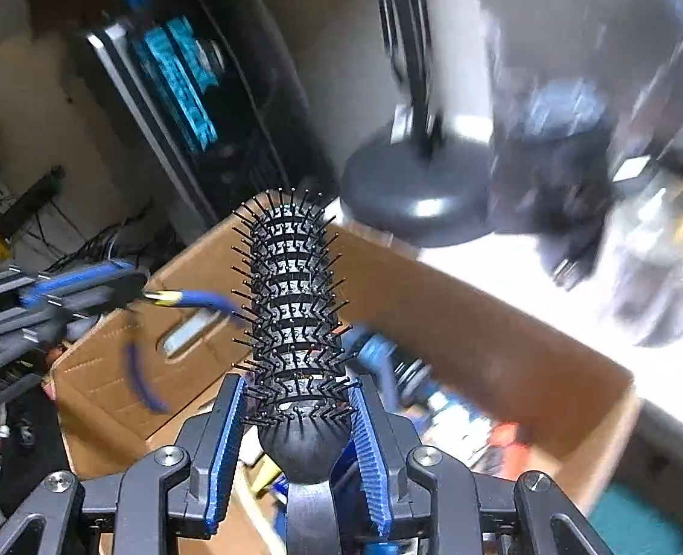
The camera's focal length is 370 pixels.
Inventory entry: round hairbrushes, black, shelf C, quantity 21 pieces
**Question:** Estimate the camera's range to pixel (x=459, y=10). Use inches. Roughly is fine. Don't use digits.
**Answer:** Ten inches

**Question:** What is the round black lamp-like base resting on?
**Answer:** A white surface

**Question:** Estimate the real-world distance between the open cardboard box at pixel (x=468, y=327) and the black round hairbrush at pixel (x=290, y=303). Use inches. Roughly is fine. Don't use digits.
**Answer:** Six inches

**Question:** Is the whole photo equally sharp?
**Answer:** No, the brush is fairly sharp, but parts of the background are blurry.

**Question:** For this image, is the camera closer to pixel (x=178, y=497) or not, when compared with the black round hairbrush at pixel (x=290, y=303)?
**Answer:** Yes

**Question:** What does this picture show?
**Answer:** A gripper with blue-padded jaws holds a black round hairbrush above an open cardboard box of assorted items, with another gripper at the left.

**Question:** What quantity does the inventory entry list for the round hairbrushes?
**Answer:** 21 pieces

